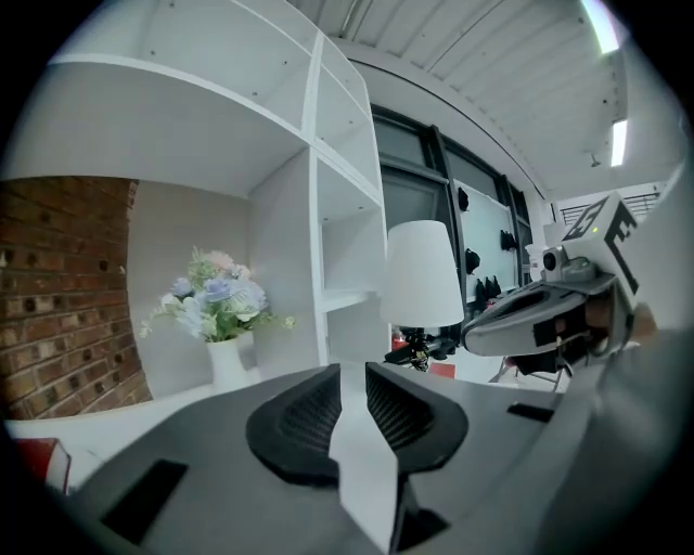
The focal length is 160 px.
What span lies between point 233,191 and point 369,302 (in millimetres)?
447

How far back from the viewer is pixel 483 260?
150.6cm

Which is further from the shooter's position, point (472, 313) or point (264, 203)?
point (472, 313)

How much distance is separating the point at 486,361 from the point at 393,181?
5.433ft

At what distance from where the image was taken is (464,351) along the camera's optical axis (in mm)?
1155

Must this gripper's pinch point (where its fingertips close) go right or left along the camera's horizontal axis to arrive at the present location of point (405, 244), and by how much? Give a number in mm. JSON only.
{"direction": "right", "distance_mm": 85}

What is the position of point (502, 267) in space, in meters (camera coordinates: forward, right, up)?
(1.691, 2.005, 0.173)

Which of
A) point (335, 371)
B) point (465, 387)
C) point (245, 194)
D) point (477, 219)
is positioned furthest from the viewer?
point (477, 219)

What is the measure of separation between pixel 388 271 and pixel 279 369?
27.6 cm

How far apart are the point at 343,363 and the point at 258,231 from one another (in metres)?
0.453

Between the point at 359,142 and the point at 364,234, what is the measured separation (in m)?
0.328

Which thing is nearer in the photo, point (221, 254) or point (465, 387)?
point (465, 387)

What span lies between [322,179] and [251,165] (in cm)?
13.4

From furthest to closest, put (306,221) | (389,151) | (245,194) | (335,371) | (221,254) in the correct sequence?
(389,151)
(245,194)
(221,254)
(306,221)
(335,371)

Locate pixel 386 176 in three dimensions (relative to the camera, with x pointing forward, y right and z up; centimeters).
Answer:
(110.8, 27.6, 79.5)

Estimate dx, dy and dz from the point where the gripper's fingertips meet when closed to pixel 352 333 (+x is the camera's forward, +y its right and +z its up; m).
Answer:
(0.394, 0.001, -0.116)

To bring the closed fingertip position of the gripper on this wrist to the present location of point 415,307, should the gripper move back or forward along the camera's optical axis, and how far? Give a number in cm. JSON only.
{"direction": "forward", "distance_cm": 13.3}

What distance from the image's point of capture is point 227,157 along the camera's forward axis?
0.630 feet

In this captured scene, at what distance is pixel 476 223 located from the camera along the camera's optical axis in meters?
1.475

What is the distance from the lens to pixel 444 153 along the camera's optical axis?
118.6 cm

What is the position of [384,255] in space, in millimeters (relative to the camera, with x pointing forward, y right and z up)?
(434, 92, 68)

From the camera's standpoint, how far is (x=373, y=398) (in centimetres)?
9.1

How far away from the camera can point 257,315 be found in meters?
0.245

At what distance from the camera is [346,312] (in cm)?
51.4

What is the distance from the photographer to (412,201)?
49.03 inches

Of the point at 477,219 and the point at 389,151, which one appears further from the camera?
the point at 477,219

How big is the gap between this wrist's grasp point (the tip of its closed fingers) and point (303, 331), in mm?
141
